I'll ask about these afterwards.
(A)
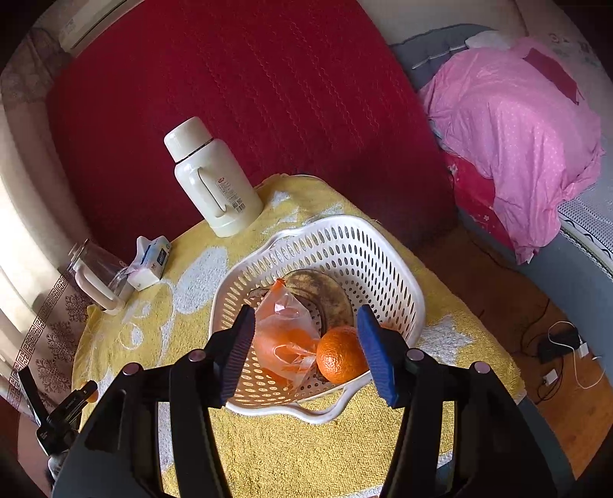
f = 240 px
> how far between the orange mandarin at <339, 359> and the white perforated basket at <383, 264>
around 3.5 inches
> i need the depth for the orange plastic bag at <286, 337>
around 6.4 inches
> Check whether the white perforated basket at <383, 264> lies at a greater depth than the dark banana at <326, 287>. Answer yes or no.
no
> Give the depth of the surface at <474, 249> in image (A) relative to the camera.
around 37.1 inches
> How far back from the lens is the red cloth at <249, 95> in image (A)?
around 31.3 inches
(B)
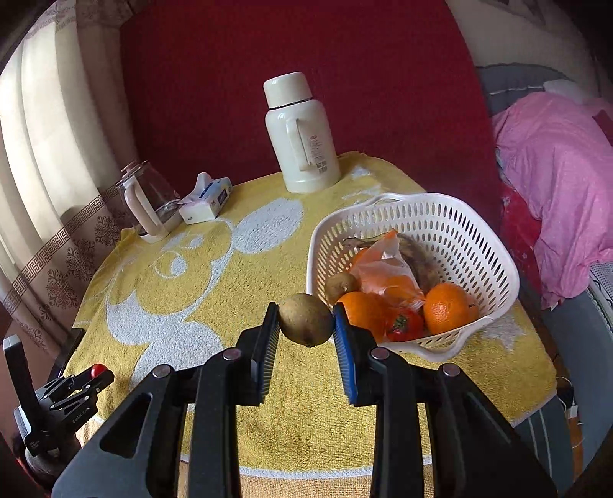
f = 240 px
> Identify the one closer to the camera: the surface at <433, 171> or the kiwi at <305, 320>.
the kiwi at <305, 320>
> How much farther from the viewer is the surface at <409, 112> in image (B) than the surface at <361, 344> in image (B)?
around 27.7 inches
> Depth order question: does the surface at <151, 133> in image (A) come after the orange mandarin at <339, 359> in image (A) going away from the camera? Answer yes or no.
yes
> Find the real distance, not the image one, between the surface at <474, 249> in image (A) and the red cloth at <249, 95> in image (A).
around 49.1 inches
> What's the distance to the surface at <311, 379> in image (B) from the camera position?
around 7.3 inches
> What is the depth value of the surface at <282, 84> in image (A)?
around 31.1 inches
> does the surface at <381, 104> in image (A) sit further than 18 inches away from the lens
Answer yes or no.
yes
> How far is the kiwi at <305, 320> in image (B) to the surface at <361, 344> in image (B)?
around 1.2 inches
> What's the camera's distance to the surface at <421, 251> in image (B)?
around 8.6 inches
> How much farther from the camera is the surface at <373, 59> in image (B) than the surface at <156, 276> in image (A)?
10.0 inches
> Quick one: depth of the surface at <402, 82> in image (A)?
around 31.9 inches
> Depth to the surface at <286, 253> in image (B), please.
around 13.0 inches
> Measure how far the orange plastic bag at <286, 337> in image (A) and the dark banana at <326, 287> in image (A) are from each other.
around 2.8 inches
